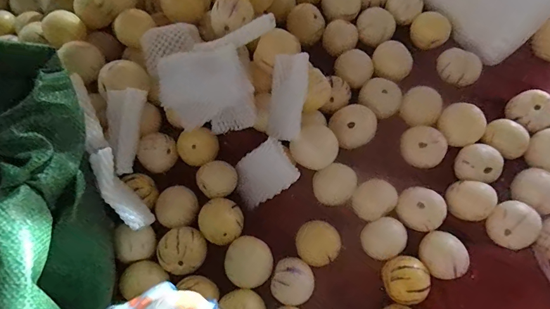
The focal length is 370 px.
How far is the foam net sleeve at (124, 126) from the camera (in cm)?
46.4
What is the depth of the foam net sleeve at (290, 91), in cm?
46.1
